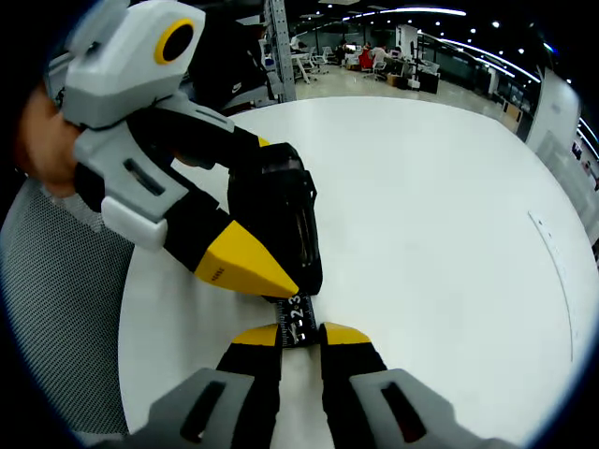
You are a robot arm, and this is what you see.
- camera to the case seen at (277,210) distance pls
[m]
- approx. 0.094 m
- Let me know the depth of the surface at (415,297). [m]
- approx. 0.128 m
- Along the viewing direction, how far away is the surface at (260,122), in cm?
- approx. 34.6 cm
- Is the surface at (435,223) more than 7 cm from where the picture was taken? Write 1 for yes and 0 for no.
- 1
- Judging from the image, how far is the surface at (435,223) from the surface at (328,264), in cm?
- approx. 11.9 cm
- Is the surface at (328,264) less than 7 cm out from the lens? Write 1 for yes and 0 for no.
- 0
